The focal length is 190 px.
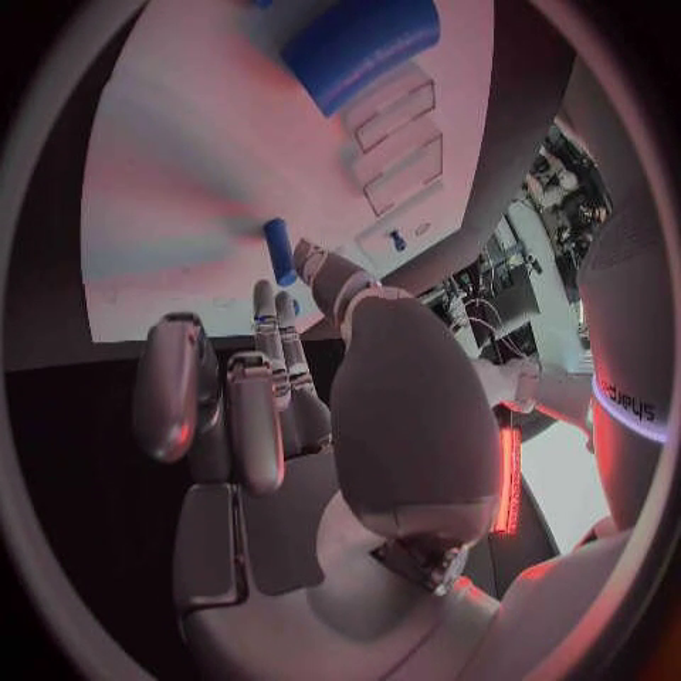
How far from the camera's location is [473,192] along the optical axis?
19.5cm

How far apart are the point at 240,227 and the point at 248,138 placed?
0.058 metres

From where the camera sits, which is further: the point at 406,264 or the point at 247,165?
the point at 406,264

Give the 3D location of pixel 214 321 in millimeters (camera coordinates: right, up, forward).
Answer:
(-155, 20, 216)

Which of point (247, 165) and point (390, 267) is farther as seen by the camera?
point (390, 267)

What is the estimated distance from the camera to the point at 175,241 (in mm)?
98

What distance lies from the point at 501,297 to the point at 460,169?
60.00 inches

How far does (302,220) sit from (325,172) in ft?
0.134

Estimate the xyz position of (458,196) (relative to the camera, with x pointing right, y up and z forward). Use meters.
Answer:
(0.162, 0.151, 0.193)

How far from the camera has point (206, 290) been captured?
160 millimetres

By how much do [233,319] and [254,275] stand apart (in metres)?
0.085

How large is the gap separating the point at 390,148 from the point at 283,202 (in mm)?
80

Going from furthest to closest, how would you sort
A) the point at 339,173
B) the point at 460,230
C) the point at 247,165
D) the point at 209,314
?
the point at 460,230 > the point at 209,314 > the point at 339,173 > the point at 247,165

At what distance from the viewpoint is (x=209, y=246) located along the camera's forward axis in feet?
0.391

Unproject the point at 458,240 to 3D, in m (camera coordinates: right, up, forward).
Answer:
(0.263, 0.171, 0.337)

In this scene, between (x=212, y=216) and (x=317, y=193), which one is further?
(x=317, y=193)

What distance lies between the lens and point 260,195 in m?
0.107

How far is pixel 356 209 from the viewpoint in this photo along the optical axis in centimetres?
15.9

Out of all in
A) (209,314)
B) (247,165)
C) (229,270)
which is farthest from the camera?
(209,314)

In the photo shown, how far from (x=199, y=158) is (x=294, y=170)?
0.058 meters

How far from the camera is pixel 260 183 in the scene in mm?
100

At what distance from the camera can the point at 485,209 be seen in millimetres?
249

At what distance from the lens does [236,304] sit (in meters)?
0.211
